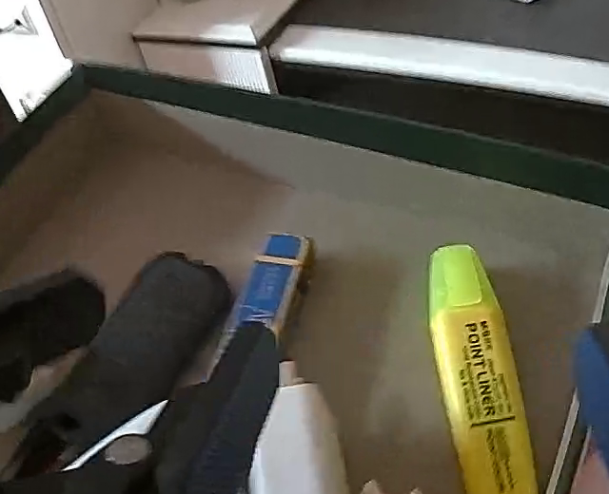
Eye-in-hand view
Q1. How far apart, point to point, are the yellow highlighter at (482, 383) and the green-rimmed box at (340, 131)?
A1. 11 centimetres

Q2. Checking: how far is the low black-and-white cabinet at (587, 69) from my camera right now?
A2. 77 centimetres

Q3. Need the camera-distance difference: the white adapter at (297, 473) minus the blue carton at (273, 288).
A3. -7 centimetres

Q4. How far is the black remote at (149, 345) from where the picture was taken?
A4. 23 centimetres

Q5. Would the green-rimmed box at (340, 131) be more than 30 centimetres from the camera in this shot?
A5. no

